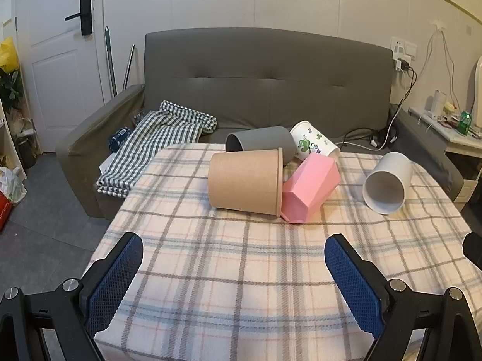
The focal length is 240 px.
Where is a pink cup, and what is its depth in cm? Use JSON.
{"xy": [310, 189], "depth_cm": 28.2}
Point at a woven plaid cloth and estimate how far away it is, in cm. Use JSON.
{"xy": [242, 272], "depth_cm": 23.7}
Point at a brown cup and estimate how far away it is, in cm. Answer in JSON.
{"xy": [246, 181], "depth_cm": 27.2}
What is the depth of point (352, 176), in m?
0.393
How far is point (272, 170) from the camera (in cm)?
26.4
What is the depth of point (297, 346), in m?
0.164
